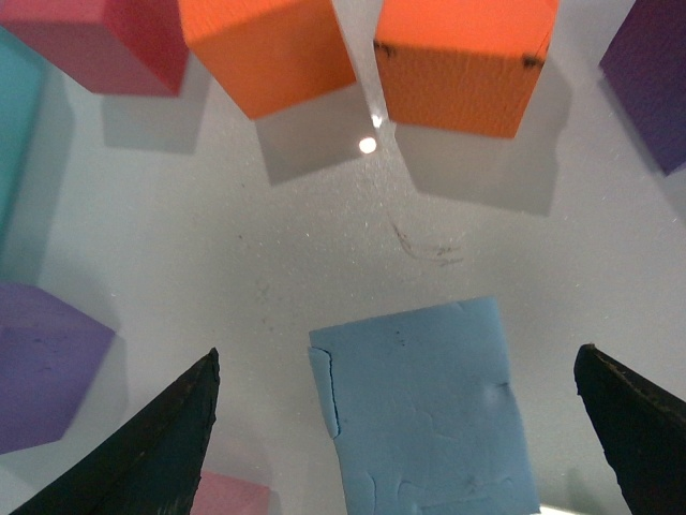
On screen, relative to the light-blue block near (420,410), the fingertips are higher.
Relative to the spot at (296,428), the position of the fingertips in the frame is higher.
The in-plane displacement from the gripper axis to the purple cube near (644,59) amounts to 4.2 inches right and 2.2 inches up.
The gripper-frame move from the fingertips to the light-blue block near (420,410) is 0.5 inches right, 1.1 inches down and 0.3 inches forward.
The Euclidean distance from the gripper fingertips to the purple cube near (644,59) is 6.3 inches.
